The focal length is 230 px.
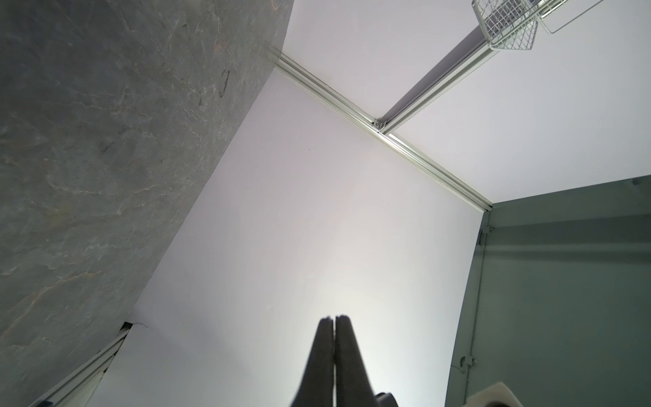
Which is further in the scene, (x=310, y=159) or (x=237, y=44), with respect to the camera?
(x=310, y=159)

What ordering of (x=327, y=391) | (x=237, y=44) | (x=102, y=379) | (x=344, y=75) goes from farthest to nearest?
(x=344, y=75) → (x=102, y=379) → (x=237, y=44) → (x=327, y=391)

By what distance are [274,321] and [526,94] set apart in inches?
31.00

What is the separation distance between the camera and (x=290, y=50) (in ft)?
2.151

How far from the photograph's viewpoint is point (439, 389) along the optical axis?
29.84 inches

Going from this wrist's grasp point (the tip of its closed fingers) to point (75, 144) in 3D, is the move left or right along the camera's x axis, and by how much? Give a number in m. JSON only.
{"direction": "left", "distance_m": 0.163}

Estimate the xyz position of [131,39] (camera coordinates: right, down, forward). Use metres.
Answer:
(-0.130, -0.098, 0.150)

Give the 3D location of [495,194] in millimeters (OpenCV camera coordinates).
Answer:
(633, -20, 874)

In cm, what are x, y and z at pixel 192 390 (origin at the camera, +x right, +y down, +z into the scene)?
(-30.8, 39.7, 51.1)

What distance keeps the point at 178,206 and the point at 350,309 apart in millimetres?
521

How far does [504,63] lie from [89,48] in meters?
0.638

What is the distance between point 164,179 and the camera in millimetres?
295

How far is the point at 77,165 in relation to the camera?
0.156 m

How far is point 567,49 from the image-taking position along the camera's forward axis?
1.377 feet

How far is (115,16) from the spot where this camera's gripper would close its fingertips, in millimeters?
199

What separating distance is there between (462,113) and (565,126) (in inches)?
8.89

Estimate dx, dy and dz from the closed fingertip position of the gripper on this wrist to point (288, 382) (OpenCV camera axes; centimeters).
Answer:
(-10.4, 38.5, 49.2)

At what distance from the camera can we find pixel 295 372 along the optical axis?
1.956ft

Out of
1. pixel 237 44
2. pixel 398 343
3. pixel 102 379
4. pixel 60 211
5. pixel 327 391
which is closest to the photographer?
pixel 327 391

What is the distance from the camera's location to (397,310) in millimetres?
741

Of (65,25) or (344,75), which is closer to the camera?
(65,25)

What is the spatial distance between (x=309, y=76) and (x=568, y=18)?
56.7 cm

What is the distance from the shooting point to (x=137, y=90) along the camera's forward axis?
177mm

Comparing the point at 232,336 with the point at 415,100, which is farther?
the point at 415,100

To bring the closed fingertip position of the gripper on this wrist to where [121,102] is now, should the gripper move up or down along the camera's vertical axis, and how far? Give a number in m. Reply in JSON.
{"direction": "up", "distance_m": 0.118}

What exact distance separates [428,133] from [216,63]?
63.5 centimetres

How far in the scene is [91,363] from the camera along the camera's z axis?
36.2 centimetres
